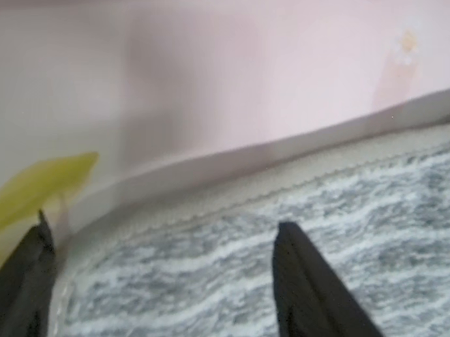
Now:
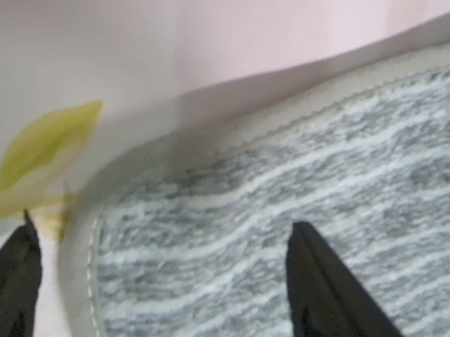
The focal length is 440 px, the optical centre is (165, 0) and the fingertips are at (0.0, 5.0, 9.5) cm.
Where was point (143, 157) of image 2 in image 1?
[124, 219]
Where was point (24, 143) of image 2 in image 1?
[13, 190]
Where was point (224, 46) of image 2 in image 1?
[221, 108]
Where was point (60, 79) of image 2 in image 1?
[58, 127]
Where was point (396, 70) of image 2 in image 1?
[377, 150]
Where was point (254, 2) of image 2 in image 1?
[255, 67]
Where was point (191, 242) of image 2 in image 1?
[161, 308]
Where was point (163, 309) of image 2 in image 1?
out of view
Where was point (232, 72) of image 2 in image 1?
[224, 139]
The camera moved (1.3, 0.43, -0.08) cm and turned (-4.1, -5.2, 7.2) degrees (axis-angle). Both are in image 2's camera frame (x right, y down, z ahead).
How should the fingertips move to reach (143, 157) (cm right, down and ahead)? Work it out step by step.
Same point in image 1: (124, 219)
Lens distortion: small
With the camera's turn undone = (124, 219) rotated by (4.1, 5.2, -7.2) degrees = (190, 182)
Shift in x = 190 - 143 = 47 px
Pixels from centre = 190 - 165 = 25 px
Depth = (focal length × move right - pixels from centre × move ahead) / shift = (440 × 1.3 - 25 × (-0.08)) / 47 = (572 - (-2)) / 47 = 574 / 47 = 12.2 cm
Right of the camera ≈ -0.6 cm
Down from the camera ≈ 4.1 cm
Offset = (right, down, depth) - fingertips = (-0.6, 4.1, 12.2) - (0.0, 5.0, 9.5) = (-0.6, -0.9, 2.7) cm
Between the fingers? no
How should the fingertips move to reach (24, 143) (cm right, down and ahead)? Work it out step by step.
Same point in image 1: (13, 190)
Lens distortion: small
With the camera's turn undone = (13, 190) rotated by (4.1, 5.2, -7.2) degrees = (82, 164)
Shift in x = 82 - 24 = 58 px
Pixels from centre = 82 - 165 = -83 px
Depth = (focal length × move right - pixels from centre × move ahead) / shift = (440 × 1.3 - (-83) × (-0.08)) / 58 = (572 - 6.64) / 58 = 565.36 / 58 = 9.7 cm
Right of the camera ≈ -3.1 cm
Down from the camera ≈ 3.0 cm
Offset = (right, down, depth) - fingertips = (-3.1, 3.0, 9.7) - (0.0, 5.0, 9.5) = (-3.1, -2.0, 0.2) cm
Between the fingers? maybe
